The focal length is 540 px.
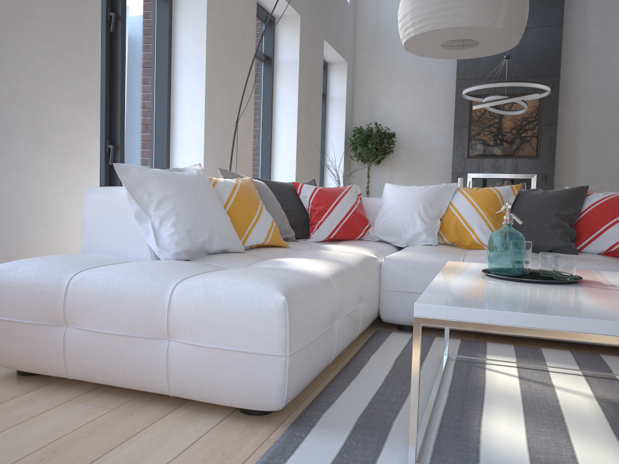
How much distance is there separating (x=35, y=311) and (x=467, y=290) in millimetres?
1448

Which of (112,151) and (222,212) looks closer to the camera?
(222,212)

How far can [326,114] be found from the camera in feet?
29.6

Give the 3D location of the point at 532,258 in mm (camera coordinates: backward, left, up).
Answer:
(-2798, -1163, -137)

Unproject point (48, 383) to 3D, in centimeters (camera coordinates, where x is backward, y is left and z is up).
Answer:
(-194, 95, -55)

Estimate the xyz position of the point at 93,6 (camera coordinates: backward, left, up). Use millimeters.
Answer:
(-3306, 1329, 1389)

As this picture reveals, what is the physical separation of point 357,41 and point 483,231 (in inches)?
272

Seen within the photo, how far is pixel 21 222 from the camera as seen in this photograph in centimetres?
287

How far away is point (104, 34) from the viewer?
4.02 metres

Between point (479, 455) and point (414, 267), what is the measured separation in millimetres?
1397

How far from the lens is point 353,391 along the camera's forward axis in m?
1.92

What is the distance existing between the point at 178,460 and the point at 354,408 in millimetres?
611

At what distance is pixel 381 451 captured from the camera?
1.47 meters

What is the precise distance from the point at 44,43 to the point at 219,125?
203cm

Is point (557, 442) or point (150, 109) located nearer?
point (557, 442)

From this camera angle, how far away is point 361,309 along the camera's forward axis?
2.45m

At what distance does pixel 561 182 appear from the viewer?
328 inches

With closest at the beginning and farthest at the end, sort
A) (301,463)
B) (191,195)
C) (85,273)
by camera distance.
(301,463)
(85,273)
(191,195)

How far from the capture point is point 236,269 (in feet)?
6.34

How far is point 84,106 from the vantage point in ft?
10.7

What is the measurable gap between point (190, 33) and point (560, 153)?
617cm

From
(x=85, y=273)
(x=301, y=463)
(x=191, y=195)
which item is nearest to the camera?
(x=301, y=463)

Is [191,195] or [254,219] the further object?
[254,219]
